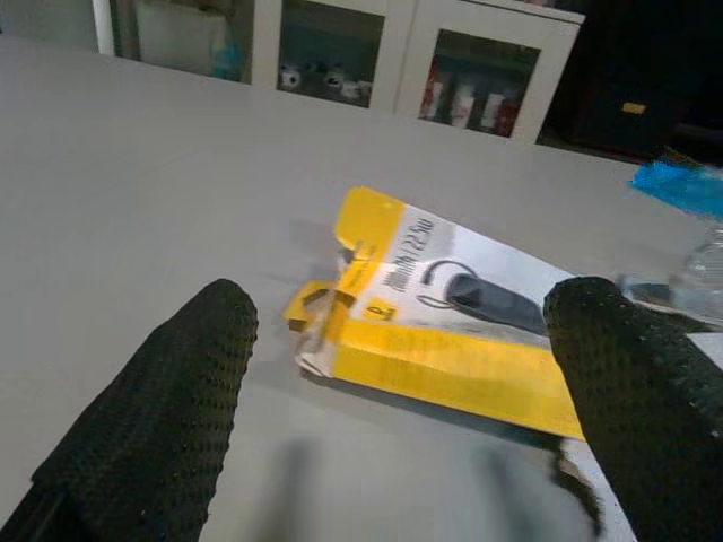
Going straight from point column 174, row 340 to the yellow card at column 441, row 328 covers 5.9 in.
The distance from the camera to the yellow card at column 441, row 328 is 8.2 in.
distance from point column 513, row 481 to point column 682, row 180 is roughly 5.7 in
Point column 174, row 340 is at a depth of 2.9 in.
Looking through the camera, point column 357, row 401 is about 7.8 in away.
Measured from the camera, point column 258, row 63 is 44.1 in away.
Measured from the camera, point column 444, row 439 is 7.4 in away.
